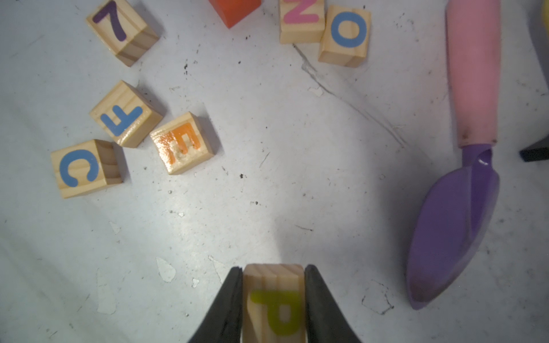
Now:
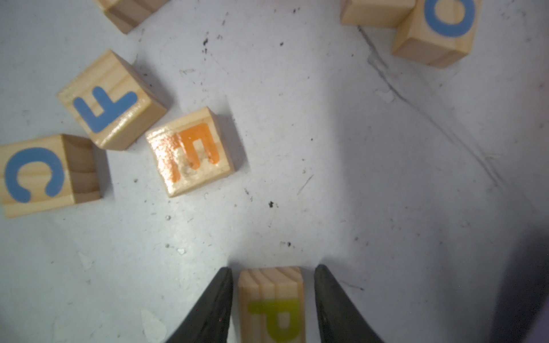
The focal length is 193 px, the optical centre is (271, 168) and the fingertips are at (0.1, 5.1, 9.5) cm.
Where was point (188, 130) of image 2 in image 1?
[178, 128]
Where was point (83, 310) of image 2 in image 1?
[116, 262]
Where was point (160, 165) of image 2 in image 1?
[161, 154]
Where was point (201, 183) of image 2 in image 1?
[190, 164]
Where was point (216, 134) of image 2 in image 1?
[196, 129]
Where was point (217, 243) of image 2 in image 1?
[206, 207]
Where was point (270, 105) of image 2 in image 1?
[235, 106]
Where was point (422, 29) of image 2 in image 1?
[331, 44]
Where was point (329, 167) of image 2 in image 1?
[280, 146]
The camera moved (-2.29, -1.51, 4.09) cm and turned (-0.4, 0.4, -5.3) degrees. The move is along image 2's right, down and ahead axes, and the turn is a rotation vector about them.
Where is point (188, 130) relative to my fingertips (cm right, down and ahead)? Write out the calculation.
In image 1: (178, 128)
Lens distortion: small, but non-square pixels can throw off triangulation
Depth ≈ 8.5 cm
Right of the camera = (x − centre x) × depth / focal length = (188 − 271) × 8.5 / 193 = -3.7 cm
Down from the camera = (y − centre y) × depth / focal length = (130 − 168) × 8.5 / 193 = -1.7 cm
Offset = (right, down, depth) − fingertips = (-3.7, -1.7, 8.5) − (0.1, 5.1, 9.5) = (-3.8, -6.8, -1.0) cm
Would closing now pinch that exact spot? no
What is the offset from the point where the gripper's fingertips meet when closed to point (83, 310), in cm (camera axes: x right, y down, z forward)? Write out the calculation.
In image 1: (116, 262)
Lens distortion: small
Corrected for the turn = (116, 262) rotated by (0.4, -0.4, 5.3) degrees = (106, 246)
Shift in y = 246 − 310 = -64 px
Pixels from centre = 246 − 168 = 78 px
Depth = (focal length × move down − pixels from centre × move ahead) / shift = (193 × (-1.51) − 78 × 4.09) / (-64) = (-291.43 − 319.02) / (-64) = -610.45 / (-64) = 9.5 cm
Right of the camera ≈ -9.3 cm
Down from the camera ≈ 6.6 cm
Offset = (right, down, depth) − fingertips = (-9.3, 6.6, 9.5) − (0.1, 5.1, 9.5) = (-9.4, 1.5, 0.0) cm
Would closing now pinch that exact spot? no
